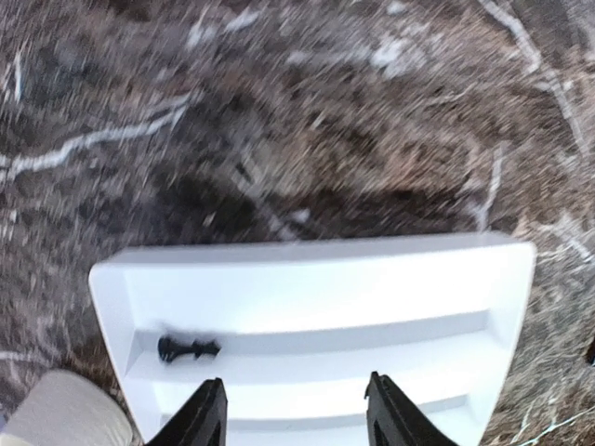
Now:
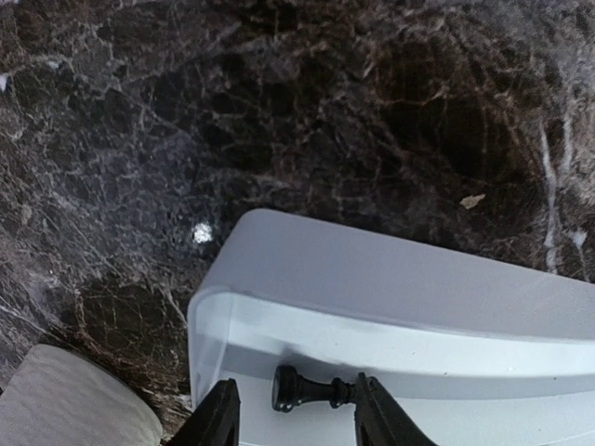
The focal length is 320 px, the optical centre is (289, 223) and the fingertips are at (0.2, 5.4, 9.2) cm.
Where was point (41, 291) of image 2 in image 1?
[44, 330]
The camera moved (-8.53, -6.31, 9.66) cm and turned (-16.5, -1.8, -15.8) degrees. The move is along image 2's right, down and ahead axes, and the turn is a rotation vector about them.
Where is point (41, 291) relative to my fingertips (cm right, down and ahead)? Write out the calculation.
Same point in image 1: (44, 330)
Lens distortion: significant, but it mostly cancels in the depth
With the camera's turn undone = (44, 330) rotated by (16.5, 1.8, 15.8) degrees = (58, 169)
Disparity in y = 169 − 291 = -122 px
Pixels from centre = 169 − 223 = -54 px
Depth = (focal length × move down − pixels from centre × move ahead) / disparity = (320 × (-6.31) − (-54) × 9.66) / (-122) = (-2019.2 − (-521.64)) / (-122) = -1497.56 / (-122) = 12.3 cm
Right of the camera ≈ -12.3 cm
Down from the camera ≈ 3.3 cm
Offset = (right, down, depth) − fingertips = (-12.3, 3.3, 12.3) − (0.2, 5.4, 9.2) = (-12.5, -2.1, 3.1) cm
Between the fingers? no
